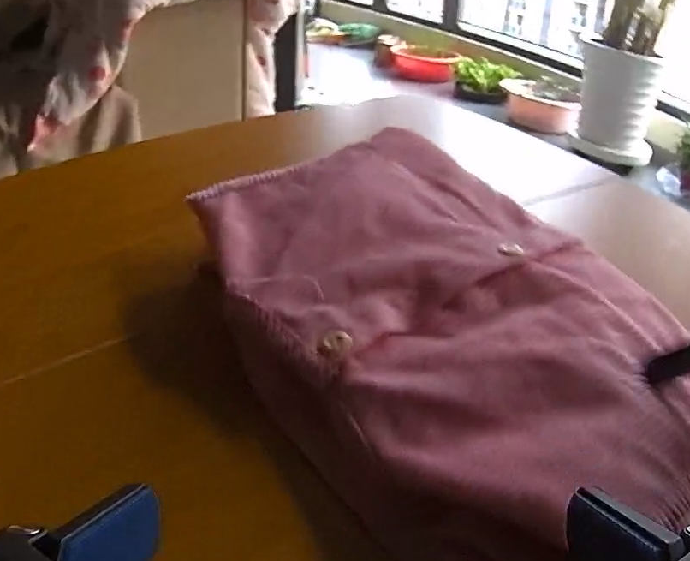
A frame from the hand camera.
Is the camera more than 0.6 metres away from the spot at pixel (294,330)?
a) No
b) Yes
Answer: a
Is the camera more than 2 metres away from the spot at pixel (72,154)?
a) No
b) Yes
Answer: a
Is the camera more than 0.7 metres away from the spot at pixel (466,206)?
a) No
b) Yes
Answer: a
